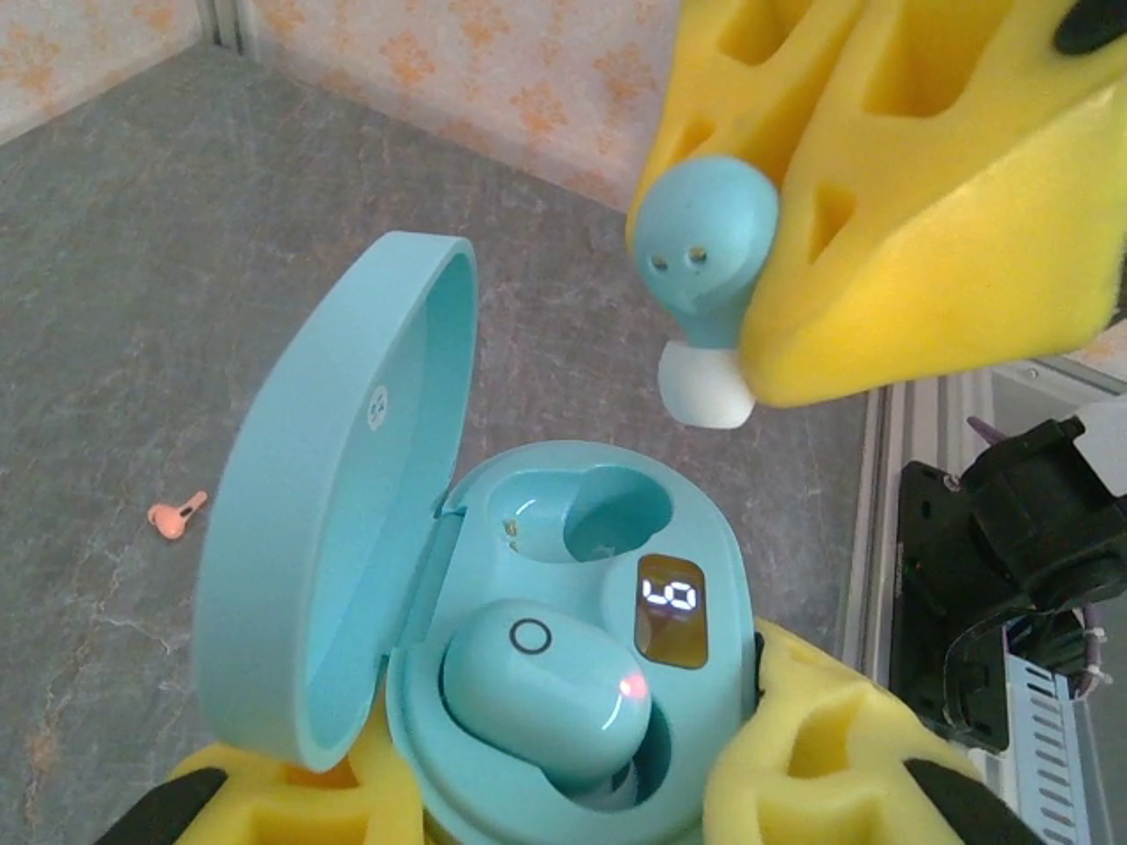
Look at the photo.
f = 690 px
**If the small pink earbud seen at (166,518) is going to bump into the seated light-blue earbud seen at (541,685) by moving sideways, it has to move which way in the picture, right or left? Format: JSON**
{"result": "right"}

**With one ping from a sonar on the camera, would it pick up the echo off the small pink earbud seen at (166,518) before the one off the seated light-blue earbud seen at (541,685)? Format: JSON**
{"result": "no"}

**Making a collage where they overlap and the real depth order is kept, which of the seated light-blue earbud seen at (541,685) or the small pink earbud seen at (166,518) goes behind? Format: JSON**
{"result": "the small pink earbud"}

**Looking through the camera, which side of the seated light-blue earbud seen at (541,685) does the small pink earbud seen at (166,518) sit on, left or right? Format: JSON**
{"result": "left"}

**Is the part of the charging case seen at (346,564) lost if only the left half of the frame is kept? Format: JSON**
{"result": "no"}

